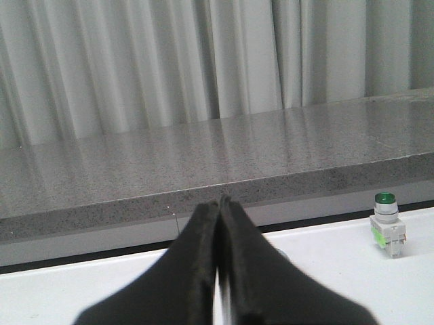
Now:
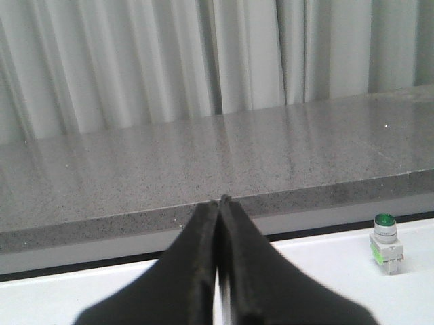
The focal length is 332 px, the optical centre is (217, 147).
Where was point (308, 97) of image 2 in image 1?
[306, 101]
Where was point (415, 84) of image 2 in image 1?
[411, 87]
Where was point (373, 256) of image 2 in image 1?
[374, 241]
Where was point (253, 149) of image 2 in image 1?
[249, 145]
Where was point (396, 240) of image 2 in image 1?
[397, 220]
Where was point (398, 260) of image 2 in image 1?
[401, 241]
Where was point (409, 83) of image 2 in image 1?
[406, 87]
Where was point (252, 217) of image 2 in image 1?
[248, 205]
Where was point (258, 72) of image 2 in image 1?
[255, 77]
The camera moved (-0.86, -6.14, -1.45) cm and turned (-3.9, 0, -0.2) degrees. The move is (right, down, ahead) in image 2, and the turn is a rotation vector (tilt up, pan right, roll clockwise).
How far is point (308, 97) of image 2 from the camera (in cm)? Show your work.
Match in image 1: (306, 101)
Lens distortion: small
Without the rotation = (306, 101) rotated by (3.9, 0, 0.2) degrees = (307, 78)
Shift in y = 78 - 97 = -19 px
Pixels from centre = 78 - 147 = -69 px
Depth = (focal length × move down - pixels from centre × move ahead) / shift = (332 × (-6.14) - (-69) × (-1.45)) / (-19) = (-2038.48 - 100.05) / (-19) = -2138.53 / (-19) = 112.6 cm
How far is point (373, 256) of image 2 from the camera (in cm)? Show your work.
Match in image 1: (374, 241)
Lens distortion: small
Without the rotation = (374, 241) rotated by (3.9, 0, 0.2) degrees = (371, 218)
Shift in y = 218 - 256 = -38 px
Pixels from centre = 218 - 147 = 71 px
Depth = (focal length × move down - pixels from centre × move ahead) / shift = (332 × (-6.14) - 71 × (-1.45)) / (-38) = (-2038.48 - (-102.95)) / (-38) = -1935.53 / (-38) = 50.9 cm
